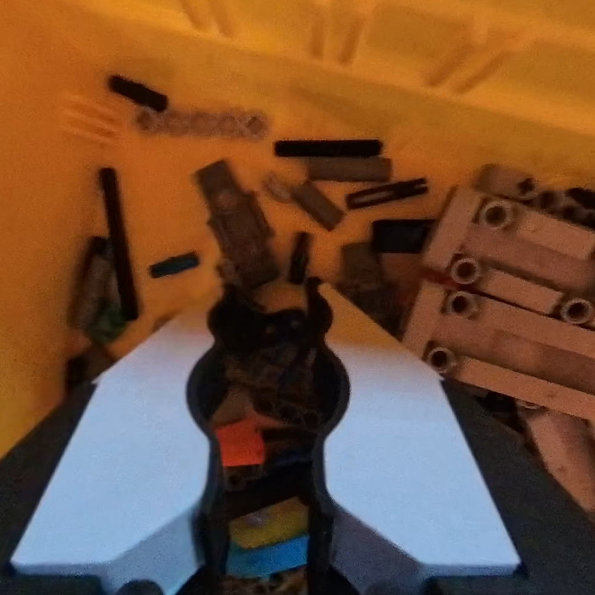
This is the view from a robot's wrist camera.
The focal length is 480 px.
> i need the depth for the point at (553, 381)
It's 0.143 meters away.
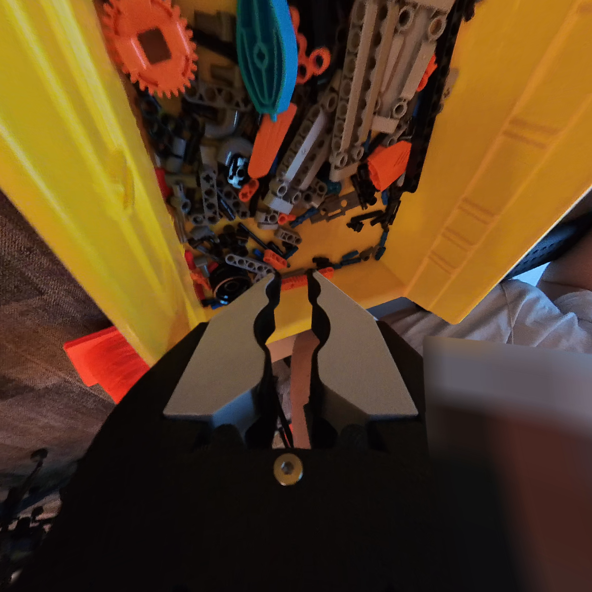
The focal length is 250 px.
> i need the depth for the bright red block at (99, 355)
It's 0.967 meters away.
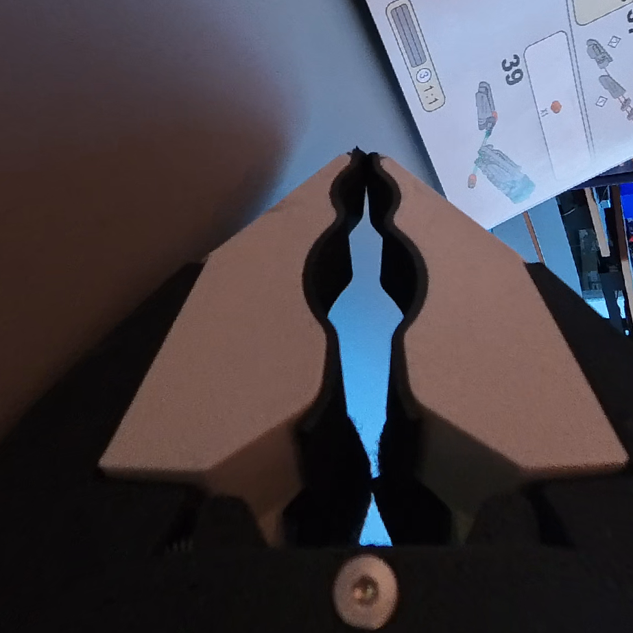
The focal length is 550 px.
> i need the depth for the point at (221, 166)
It's 0.119 meters away.
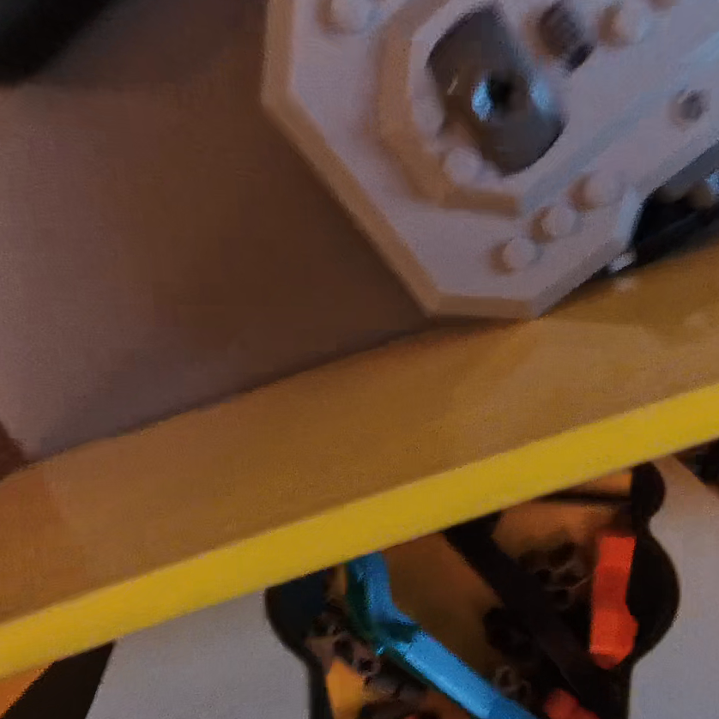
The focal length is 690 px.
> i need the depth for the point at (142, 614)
It's 0.058 meters away.
